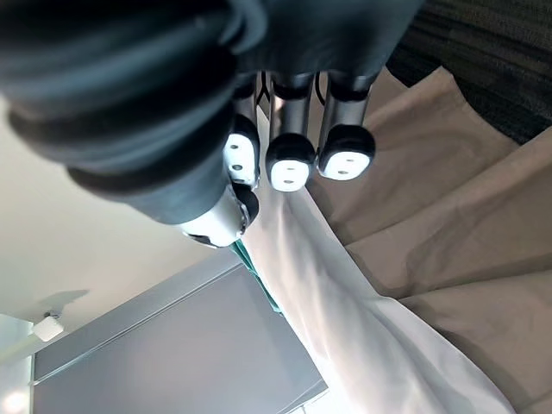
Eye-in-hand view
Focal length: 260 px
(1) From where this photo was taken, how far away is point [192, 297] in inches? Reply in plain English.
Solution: Seen from the camera, point [192, 297] lies at a depth of 59 inches.
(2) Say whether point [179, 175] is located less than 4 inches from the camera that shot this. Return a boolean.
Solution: true
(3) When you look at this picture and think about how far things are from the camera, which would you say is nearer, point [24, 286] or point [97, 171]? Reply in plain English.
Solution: Measured from the camera, the closer of point [24, 286] and point [97, 171] is point [97, 171].
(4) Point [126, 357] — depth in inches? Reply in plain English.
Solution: The camera's distance to point [126, 357] comes out to 52 inches.
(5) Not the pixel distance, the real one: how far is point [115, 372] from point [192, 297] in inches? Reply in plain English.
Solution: A straight line from point [115, 372] to point [192, 297] would be 19 inches long.
